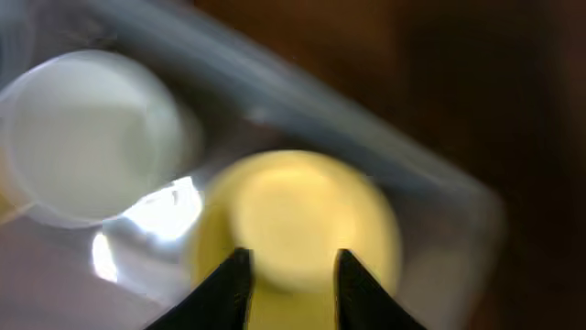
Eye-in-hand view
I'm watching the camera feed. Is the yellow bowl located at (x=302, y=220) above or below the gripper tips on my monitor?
above
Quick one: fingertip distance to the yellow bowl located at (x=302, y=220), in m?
0.122 metres
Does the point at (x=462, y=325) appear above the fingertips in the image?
no
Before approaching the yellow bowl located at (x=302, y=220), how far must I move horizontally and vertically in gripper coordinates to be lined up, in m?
right: 0.008 metres, then down: 0.056 metres
